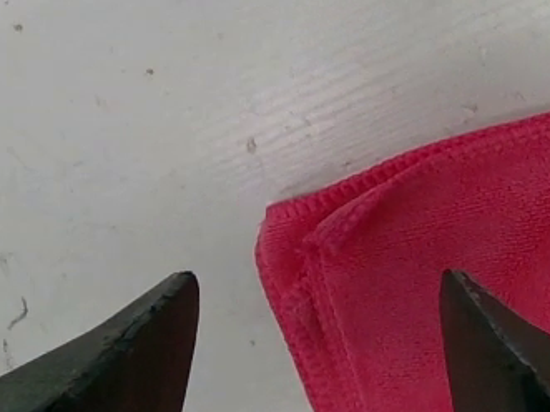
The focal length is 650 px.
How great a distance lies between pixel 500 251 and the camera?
0.20 metres

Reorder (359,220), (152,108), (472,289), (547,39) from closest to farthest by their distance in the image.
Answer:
(472,289) → (547,39) → (359,220) → (152,108)

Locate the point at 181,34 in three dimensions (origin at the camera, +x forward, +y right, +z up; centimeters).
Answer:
(22.6, -3.2, 5.9)

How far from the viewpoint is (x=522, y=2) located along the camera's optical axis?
182 millimetres

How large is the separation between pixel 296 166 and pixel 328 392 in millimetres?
79

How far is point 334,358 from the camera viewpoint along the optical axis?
0.729ft

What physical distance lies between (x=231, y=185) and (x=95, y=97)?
61mm

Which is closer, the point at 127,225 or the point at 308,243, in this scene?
the point at 308,243

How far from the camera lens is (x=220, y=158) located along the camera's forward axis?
0.754 feet

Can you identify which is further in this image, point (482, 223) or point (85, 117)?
point (85, 117)

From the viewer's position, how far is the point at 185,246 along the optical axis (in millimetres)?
242

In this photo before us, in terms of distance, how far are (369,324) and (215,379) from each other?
6.8 centimetres

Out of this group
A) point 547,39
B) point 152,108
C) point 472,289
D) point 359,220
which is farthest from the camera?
point 152,108

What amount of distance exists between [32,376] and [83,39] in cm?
17.3

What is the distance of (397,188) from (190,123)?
7.8cm

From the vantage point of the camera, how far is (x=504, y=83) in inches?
7.43

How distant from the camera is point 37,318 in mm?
274

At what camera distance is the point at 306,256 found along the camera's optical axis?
21.9 centimetres

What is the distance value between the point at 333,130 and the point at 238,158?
0.118 ft

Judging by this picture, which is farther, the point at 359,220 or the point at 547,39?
the point at 359,220

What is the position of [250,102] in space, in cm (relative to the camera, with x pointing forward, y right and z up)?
(22.1, -0.8, 3.5)

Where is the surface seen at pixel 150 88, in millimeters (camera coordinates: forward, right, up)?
(235, -44, 42)

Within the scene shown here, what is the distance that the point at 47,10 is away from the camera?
0.24 meters
